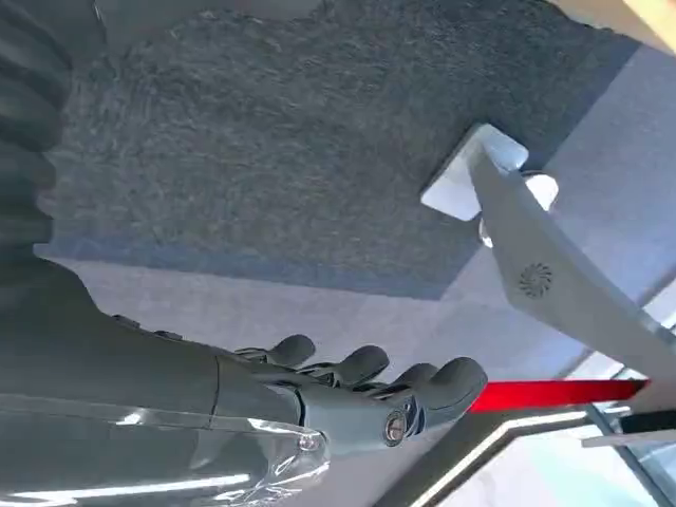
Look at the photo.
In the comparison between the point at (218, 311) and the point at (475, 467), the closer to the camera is the point at (218, 311).
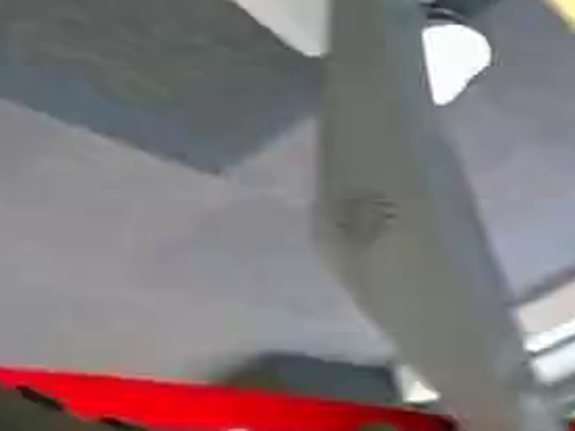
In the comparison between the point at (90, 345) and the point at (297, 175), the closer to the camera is the point at (297, 175).
